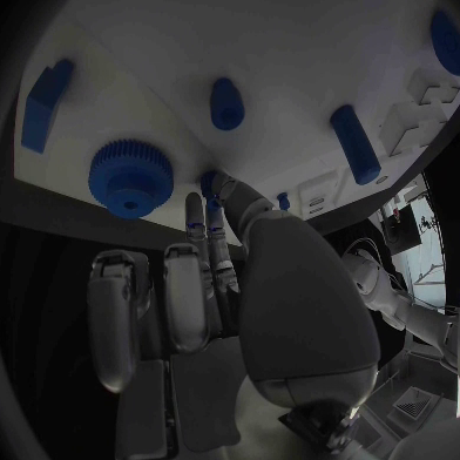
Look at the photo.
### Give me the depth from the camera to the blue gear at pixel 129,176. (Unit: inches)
approximately 2.9 inches

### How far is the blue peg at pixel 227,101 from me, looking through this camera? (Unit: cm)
approximately 4.6 centimeters

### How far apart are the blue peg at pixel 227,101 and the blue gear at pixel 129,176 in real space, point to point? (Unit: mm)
approximately 69 millimeters

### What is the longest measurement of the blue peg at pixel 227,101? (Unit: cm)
approximately 1.8 centimeters

